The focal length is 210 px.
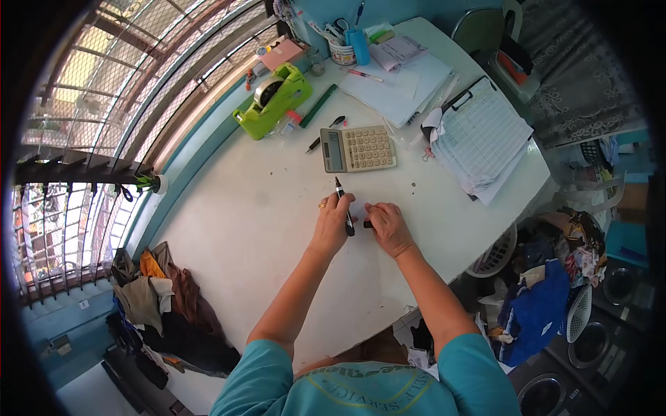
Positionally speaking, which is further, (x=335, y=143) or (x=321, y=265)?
(x=335, y=143)

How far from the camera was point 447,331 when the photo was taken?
0.30 metres

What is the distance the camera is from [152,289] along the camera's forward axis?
1.725 feet

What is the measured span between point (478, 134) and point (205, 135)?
74.1cm

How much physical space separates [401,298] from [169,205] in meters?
0.77

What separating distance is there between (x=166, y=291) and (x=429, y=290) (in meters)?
0.82

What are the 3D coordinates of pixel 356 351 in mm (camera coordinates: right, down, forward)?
(69, 446, 651)

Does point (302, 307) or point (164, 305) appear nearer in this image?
point (302, 307)

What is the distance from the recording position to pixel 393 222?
0.44 meters

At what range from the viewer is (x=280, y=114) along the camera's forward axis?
0.47 m

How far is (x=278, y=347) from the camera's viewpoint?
1.053 feet

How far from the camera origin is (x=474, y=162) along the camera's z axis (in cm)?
45.0

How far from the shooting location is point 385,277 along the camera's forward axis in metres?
0.51

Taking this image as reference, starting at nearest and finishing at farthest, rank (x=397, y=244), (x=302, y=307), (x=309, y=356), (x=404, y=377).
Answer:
(x=404, y=377), (x=302, y=307), (x=397, y=244), (x=309, y=356)

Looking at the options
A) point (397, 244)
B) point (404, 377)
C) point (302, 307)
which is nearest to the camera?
point (404, 377)

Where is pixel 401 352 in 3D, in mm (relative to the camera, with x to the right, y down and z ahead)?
(247, 488, 678)

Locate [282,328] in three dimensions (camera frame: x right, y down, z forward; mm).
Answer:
(-107, 203, 373)

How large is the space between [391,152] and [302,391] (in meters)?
0.50

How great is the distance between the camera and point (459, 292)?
3.834 feet

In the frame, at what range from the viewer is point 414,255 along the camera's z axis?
1.437 feet

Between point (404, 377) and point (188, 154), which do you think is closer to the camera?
point (404, 377)

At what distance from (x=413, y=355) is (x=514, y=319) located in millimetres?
563

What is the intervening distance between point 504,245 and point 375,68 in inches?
39.00
